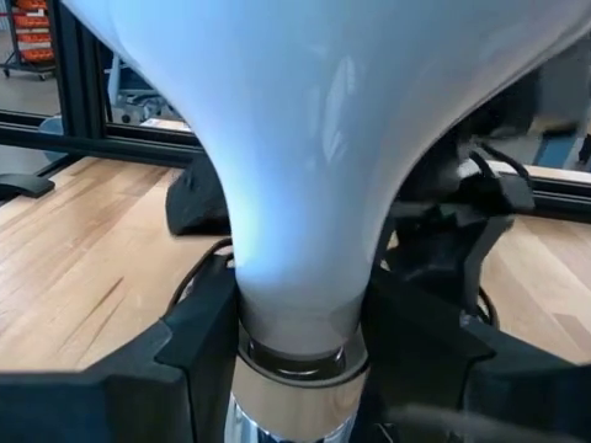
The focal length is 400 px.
Give the straight-line distance between the bulb and the tool tip.
64 mm

